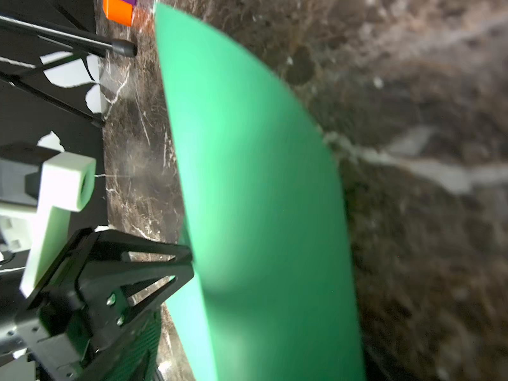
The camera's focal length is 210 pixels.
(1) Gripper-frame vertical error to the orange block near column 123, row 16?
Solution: Shift 159 mm up to line up.
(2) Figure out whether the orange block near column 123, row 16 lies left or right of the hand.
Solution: For the orange block near column 123, row 16, it's left.
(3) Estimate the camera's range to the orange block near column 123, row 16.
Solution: Close to 282 mm.
